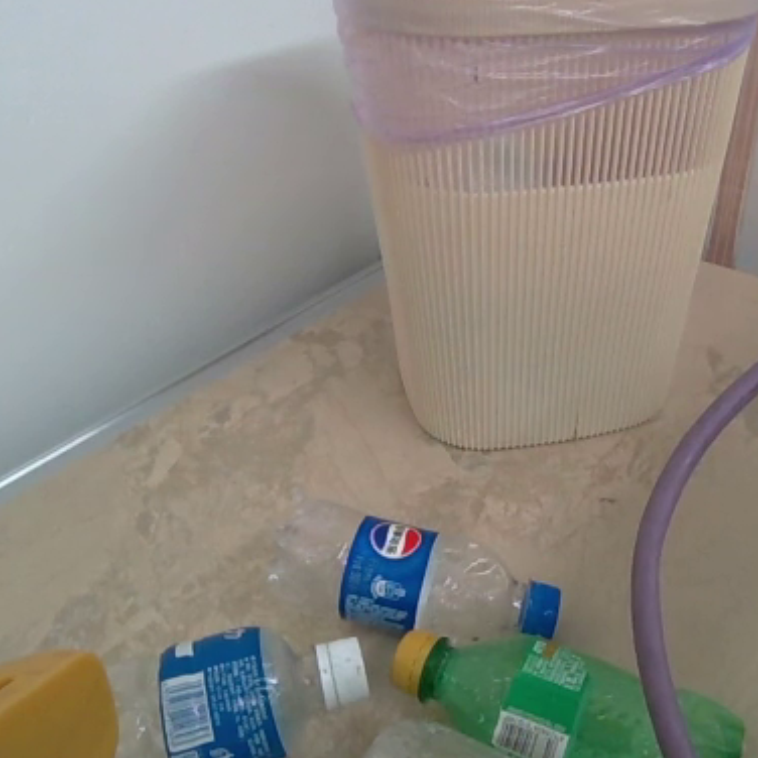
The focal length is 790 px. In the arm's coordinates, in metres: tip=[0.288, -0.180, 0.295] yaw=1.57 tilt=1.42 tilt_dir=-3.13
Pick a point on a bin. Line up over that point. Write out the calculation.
Bin: at (545, 77)
Going straight down, the gripper lands: below the picture
Offset right in the picture ≈ 0.024 m
Offset up in the picture ≈ 0.357 m
Picture right, in the arm's axes = (cos(yaw), sin(yaw)) = (cos(1.57), sin(1.57)) = (0.001, 1.000)
Picture up, in the arm's axes = (-sin(yaw), cos(yaw)) = (-1.000, 0.001)
Move = offset right · picture right + offset up · picture up = 0.024 · (0.001, 1.000) + 0.357 · (-1.000, 0.001) = (-0.357, 0.024) m
Target = tip + move = (0.288, -0.180) + (-0.357, 0.024) = (-0.069, -0.156) m
Length of the move = √((-0.357)² + 0.024²) = 0.358 m
Lined up before moving (within 0.02 m)? 0.358 ≥ 0.02, so no
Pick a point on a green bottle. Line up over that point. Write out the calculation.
Green bottle: at (563, 708)
Going straight down, the gripper lands: below the picture
Offset right in the picture ≈ 0.024 m
Offset up in the picture ≈ 0.141 m
Picture right, in the arm's axes = (cos(yaw), sin(yaw)) = (cos(1.57), sin(1.57)) = (0.001, 1.000)
Picture up, in the arm's axes = (-sin(yaw), cos(yaw)) = (-1.000, 0.001)
Move = offset right · picture right + offset up · picture up = 0.024 · (0.001, 1.000) + 0.141 · (-1.000, 0.001) = (-0.141, 0.024) m
Target = tip + move = (0.288, -0.180) + (-0.141, 0.024) = (0.147, -0.156) m
Length of the move = √((-0.141)² + 0.024²) = 0.143 m
Lined up before moving (within 0.02 m)? 0.143 ≥ 0.02, so no
